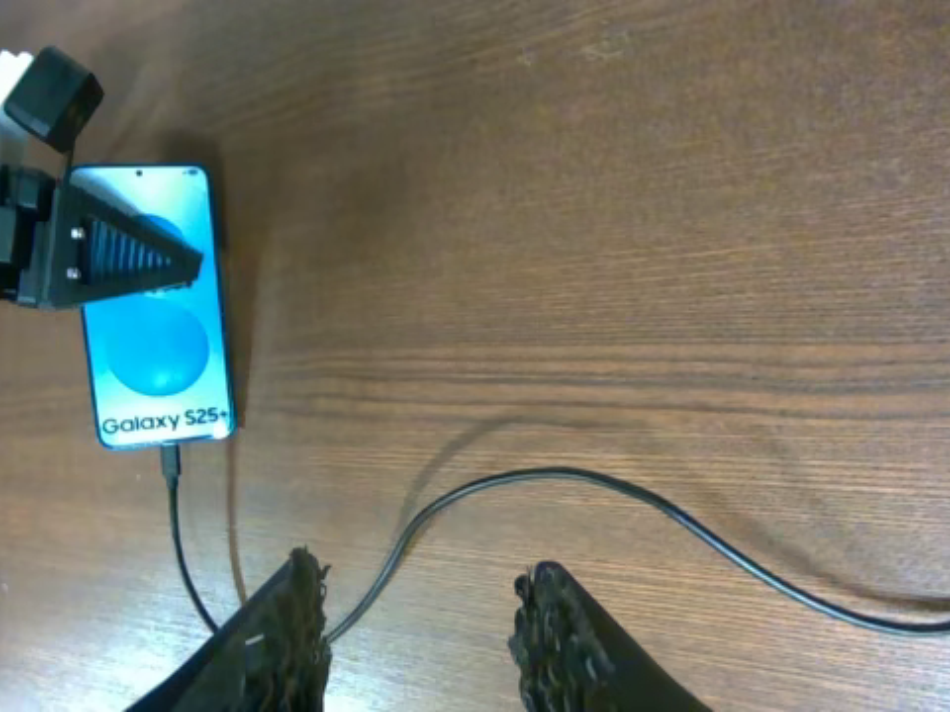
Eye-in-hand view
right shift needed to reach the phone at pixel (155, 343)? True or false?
False
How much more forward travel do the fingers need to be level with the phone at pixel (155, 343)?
Approximately 26.2cm
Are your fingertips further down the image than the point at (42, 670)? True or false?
False
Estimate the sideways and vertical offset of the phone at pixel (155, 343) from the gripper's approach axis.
15.8cm left / 7.5cm down
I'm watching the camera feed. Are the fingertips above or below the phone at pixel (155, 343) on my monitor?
Below
